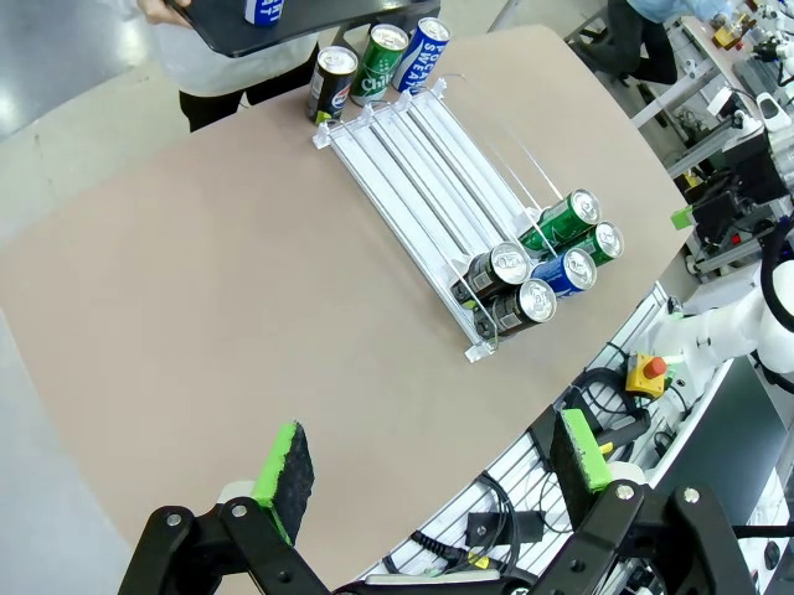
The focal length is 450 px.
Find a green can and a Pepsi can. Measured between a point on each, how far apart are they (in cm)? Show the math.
Green can: pixel (563, 222), depth ≈ 55.7 cm
Pepsi can: pixel (568, 273), depth ≈ 50.1 cm
Gap across the image ≈ 7.3 cm
Depth gap = 55.7 - 50.1 = 5.6 cm
Distance = √(gap across the image² + depth gap²) = √(7.3² + 5.6²) = 9.2 cm
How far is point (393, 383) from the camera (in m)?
0.55
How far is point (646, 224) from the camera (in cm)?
79.3
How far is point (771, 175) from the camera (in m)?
0.37
